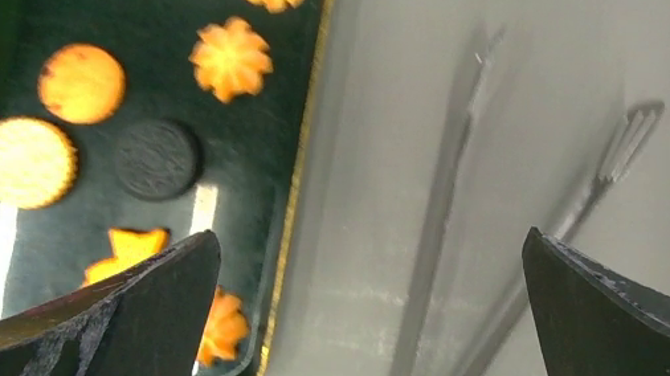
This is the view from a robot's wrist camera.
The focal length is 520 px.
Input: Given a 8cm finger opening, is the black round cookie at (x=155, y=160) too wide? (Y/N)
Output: N
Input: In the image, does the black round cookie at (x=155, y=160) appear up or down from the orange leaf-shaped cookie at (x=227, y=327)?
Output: up
